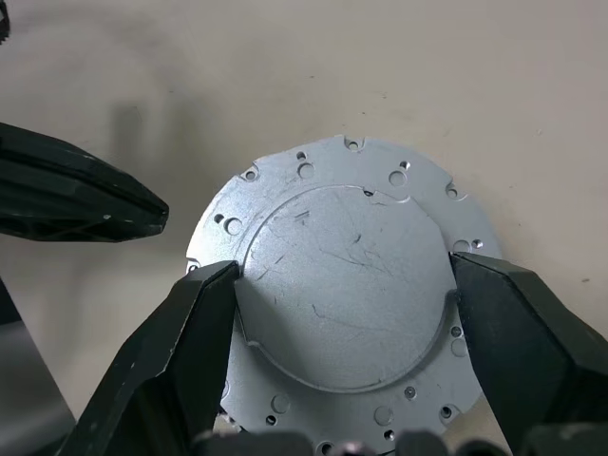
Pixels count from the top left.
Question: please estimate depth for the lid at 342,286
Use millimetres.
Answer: 96 millimetres

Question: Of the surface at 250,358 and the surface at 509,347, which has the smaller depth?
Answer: the surface at 509,347

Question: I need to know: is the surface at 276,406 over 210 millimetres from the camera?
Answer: nope

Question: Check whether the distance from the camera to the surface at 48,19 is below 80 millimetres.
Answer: nope

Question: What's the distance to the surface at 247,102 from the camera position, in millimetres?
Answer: 163 millimetres

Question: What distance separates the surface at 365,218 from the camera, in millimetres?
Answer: 98 millimetres

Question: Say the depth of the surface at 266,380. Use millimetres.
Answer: 94 millimetres

